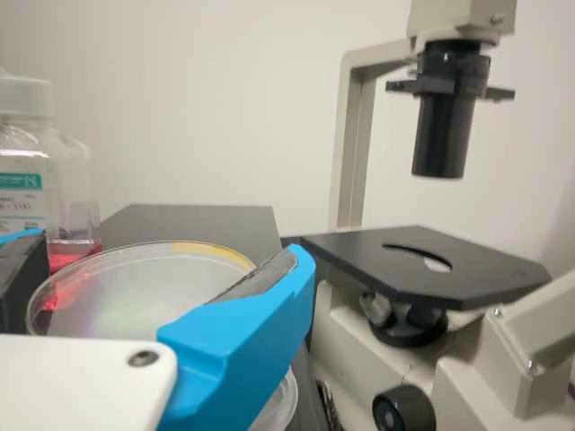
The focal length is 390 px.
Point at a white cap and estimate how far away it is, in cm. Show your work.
Pixel: (24, 96)
Edge pixels: (25, 115), (28, 78)
Apparent span = √((28 - 25)² + (115 - 78)²) = 37 px
Physical span ≈ 2.5 cm
Distance from the camera = focal length · physical span / apparent span = 390 · 2.5 / 37 = 26.4 cm
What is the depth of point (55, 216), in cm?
28.1
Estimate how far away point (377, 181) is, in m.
1.107
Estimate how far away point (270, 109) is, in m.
1.056
